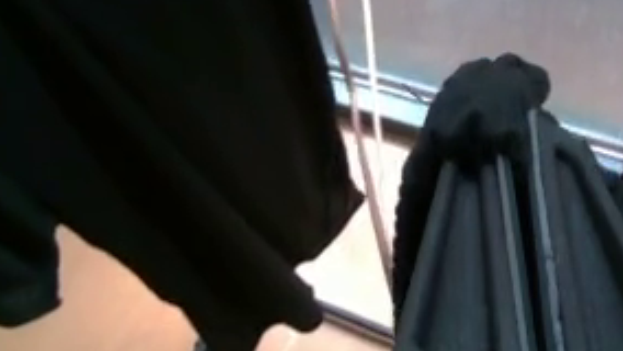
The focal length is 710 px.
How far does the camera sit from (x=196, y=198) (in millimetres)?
817

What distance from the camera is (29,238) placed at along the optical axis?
0.682m

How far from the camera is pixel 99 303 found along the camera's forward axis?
1.599 meters

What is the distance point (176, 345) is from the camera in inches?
58.39

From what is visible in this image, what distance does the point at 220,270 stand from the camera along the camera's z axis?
3.014 feet

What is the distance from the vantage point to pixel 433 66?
59.20 inches

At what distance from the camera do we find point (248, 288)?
3.118ft

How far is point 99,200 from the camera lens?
0.771 meters

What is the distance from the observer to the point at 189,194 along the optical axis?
810 mm
